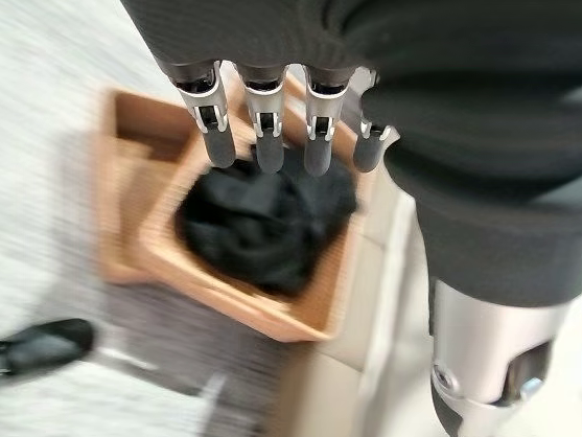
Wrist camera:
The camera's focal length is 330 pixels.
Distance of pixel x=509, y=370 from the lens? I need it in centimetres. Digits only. 6.9
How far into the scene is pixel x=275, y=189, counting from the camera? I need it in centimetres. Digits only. 48.7
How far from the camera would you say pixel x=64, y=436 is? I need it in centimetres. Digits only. 42.4
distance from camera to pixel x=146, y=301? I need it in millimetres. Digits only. 528
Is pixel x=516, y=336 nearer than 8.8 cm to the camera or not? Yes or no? yes
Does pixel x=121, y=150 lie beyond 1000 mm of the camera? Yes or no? no
